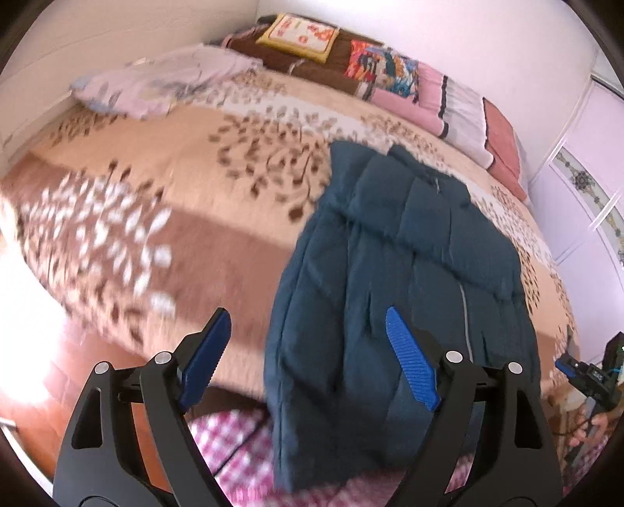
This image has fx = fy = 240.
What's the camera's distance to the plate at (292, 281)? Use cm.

I don't see the plate anywhere in the frame.

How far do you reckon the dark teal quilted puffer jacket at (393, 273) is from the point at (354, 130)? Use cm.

Approximately 47.6 cm.

